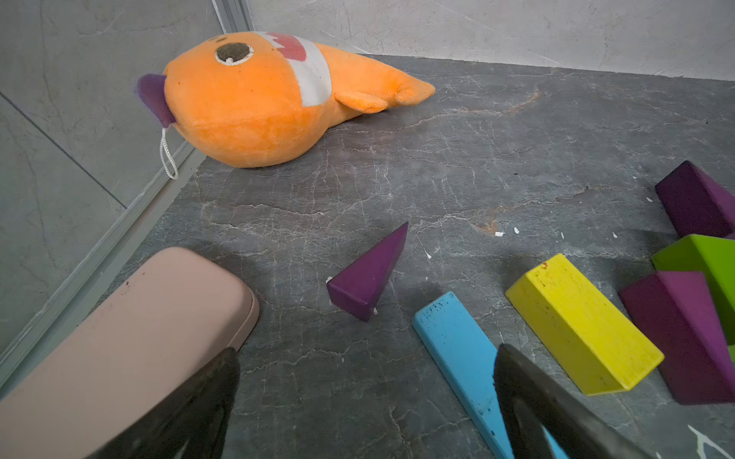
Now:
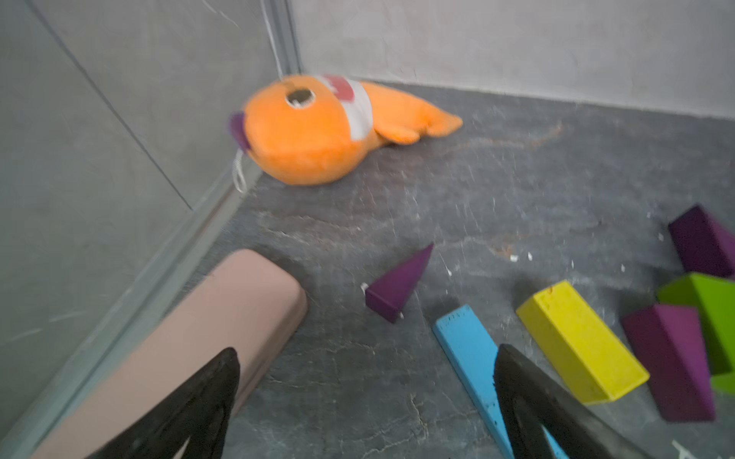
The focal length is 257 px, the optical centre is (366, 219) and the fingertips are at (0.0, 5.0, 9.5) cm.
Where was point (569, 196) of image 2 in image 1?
[553, 163]
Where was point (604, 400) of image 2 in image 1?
[616, 390]
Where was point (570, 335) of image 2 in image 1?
[572, 316]
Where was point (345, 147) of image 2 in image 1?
[296, 114]
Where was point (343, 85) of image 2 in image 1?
[291, 43]
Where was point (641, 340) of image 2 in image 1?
[645, 313]
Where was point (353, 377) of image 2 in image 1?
[318, 393]
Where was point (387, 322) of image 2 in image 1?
[358, 320]
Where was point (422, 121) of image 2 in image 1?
[389, 88]
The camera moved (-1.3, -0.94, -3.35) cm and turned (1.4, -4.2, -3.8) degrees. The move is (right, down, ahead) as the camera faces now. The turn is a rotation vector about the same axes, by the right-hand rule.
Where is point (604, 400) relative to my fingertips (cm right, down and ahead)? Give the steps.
Same point in image 1: (616, 390)
Lens distortion: small
Without the rotation = (616, 390) rotated by (-1.4, 4.2, 3.8) degrees = (647, 432)
Shift in x = 647 - 604 = 43 px
Pixels from centre = 647 - 366 = 281 px
Depth = (focal length * move right - pixels from centre * move ahead) / shift = (257 * (-1.3) - 281 * (-3.35)) / 43 = (-334.1 - (-941.35)) / 43 = 607.25 / 43 = 14.1 cm
Right of the camera ≈ 13.1 cm
Down from the camera ≈ 9.4 cm
Offset = (right, down, depth) - fingertips = (13.1, 9.4, 14.1) - (0.0, 5.0, 9.5) = (13.1, 4.4, 4.6) cm
Is that point where the fingertips would close? no
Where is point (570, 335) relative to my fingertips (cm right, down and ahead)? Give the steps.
Same point in image 1: (572, 316)
Lens distortion: small
Without the rotation = (572, 316) rotated by (-1.4, 4.2, 3.8) degrees = (600, 345)
Shift in x = 600 - 570 = 30 px
Pixels from centre = 600 - 366 = 234 px
Depth = (focal length * move right - pixels from centre * move ahead) / shift = (257 * (-1.3) - 234 * (-3.35)) / 30 = (-334.1 - (-783.9)) / 30 = 449.8 / 30 = 15.0 cm
Right of the camera ≈ 11.9 cm
Down from the camera ≈ 6.4 cm
Offset = (right, down, depth) - fingertips = (11.9, 6.4, 15.0) - (0.0, 5.0, 9.5) = (11.9, 1.4, 5.5) cm
Is that point where the fingertips would close? no
